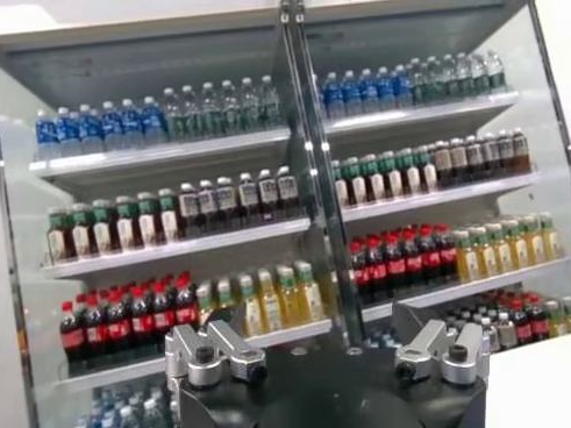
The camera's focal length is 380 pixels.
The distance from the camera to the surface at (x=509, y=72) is 1.55 m.
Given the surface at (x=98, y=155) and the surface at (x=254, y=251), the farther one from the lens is the surface at (x=254, y=251).
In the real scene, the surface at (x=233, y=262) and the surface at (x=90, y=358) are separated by 0.59 m, point to point.
